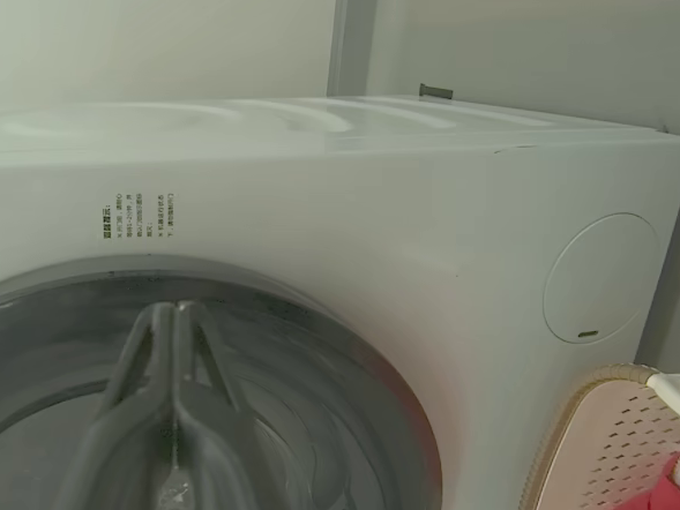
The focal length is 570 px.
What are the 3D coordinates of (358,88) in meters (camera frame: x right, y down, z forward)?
(0.027, -0.294, 1.074)

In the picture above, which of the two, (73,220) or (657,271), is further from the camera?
(657,271)

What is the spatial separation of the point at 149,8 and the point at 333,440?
29.34 inches

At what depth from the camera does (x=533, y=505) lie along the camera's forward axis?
1.636 feet

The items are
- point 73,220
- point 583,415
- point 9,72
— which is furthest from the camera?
point 9,72

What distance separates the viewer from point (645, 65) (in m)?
0.589

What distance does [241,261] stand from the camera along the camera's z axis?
1.297 ft

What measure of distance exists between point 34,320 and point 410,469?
31.0 centimetres

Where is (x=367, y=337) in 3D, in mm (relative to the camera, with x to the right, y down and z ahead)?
(21, 63, 448)

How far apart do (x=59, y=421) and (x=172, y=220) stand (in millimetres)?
181

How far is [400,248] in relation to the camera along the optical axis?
1.444 feet

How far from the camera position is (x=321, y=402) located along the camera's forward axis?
427mm

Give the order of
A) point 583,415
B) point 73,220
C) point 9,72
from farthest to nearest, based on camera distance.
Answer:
point 9,72
point 583,415
point 73,220

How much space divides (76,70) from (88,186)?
63.0cm

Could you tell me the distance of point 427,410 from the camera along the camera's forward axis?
1.607ft

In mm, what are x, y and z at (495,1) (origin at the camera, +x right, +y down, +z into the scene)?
(181, -305, 778)

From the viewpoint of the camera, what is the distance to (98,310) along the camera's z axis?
1.130 feet

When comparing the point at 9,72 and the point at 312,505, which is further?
the point at 9,72

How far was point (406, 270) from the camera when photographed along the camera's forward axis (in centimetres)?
44.7

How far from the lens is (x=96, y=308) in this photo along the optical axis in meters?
0.343

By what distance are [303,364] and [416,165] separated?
0.524 ft

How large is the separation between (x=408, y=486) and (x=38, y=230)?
0.344 m

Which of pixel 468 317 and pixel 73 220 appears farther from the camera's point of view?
pixel 468 317
